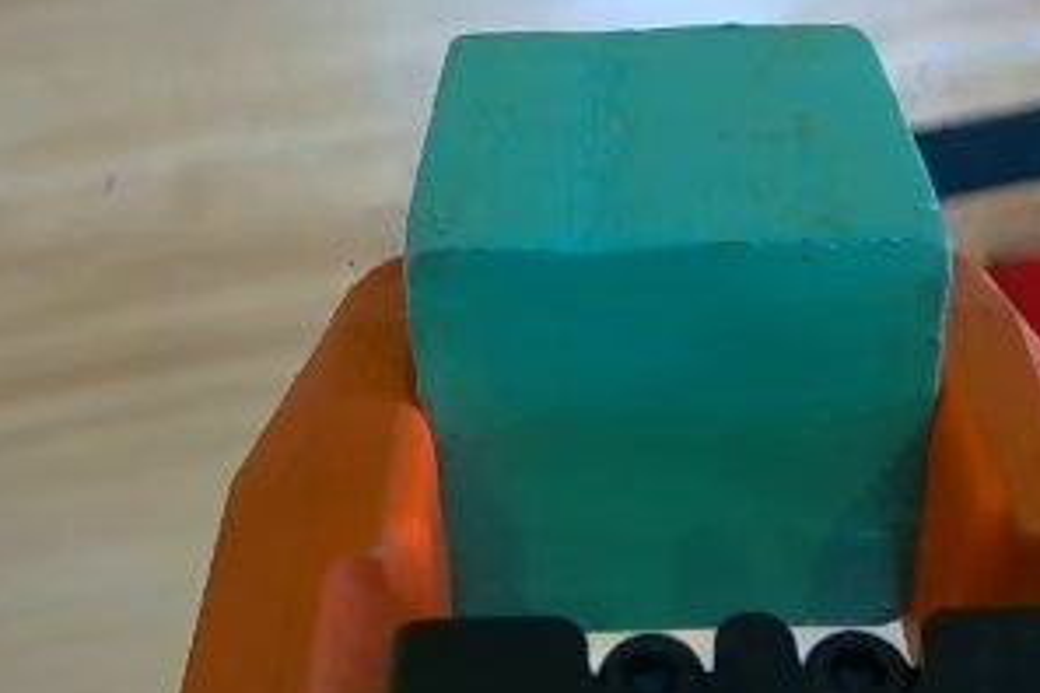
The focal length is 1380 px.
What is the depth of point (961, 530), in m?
0.109
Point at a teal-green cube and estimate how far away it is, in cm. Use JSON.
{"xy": [684, 243], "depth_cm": 10.6}
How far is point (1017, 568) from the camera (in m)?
0.100
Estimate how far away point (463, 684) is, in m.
0.077
